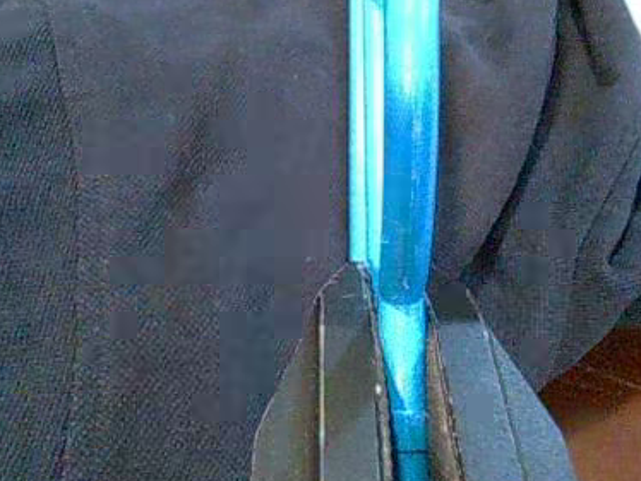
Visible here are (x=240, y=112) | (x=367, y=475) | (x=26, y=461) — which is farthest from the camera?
(x=240, y=112)

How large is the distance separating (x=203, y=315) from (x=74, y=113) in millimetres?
50

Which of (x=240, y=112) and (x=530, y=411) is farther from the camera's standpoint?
(x=240, y=112)

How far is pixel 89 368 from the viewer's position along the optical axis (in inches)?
4.66

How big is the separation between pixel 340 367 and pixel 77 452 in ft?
0.180

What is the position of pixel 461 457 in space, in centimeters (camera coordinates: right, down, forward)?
(1.4, 2.1, 7.0)

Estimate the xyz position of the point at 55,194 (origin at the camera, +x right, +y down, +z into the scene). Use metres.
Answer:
(-0.051, -0.009, 0.133)

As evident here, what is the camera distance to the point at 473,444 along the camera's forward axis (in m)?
0.071

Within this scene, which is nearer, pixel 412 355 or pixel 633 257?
pixel 412 355

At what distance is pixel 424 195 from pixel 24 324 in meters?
0.081

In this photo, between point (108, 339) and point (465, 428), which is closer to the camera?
point (465, 428)

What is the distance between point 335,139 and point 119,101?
4.7 centimetres

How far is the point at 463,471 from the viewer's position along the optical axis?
0.225ft

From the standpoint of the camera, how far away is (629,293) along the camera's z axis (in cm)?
18.6

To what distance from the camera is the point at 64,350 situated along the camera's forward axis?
12.0 centimetres

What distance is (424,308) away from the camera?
8.7cm

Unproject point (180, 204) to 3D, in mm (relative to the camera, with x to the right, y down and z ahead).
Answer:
(-28, -8, 137)

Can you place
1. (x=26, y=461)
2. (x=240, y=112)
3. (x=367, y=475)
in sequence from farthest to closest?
(x=240, y=112), (x=26, y=461), (x=367, y=475)

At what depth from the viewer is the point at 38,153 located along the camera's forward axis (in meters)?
0.136

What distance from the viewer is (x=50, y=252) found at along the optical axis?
129 mm

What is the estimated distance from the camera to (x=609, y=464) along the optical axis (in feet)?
0.615

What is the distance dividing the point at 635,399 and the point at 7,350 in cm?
16.4

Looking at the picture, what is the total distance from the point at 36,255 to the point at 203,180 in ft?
0.114
